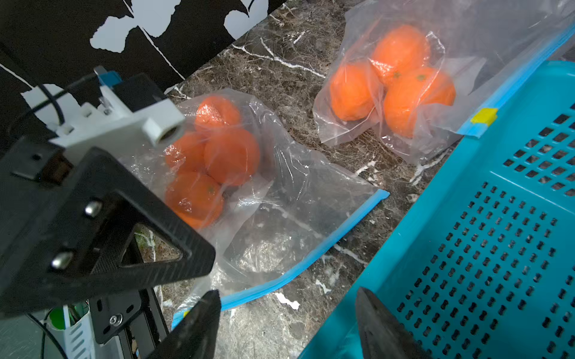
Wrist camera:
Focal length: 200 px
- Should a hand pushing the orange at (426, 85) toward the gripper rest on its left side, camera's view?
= no
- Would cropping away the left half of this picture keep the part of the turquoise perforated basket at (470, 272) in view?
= yes
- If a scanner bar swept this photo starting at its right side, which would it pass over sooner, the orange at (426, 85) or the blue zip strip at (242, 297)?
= the orange
